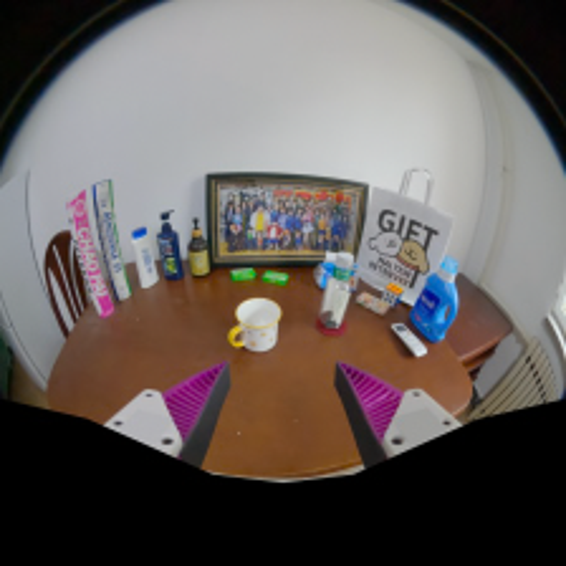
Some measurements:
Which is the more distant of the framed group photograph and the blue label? the framed group photograph
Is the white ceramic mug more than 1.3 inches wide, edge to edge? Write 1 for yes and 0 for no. 1
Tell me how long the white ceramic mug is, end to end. 4.8 inches
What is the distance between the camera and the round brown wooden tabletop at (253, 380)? 16.5 inches
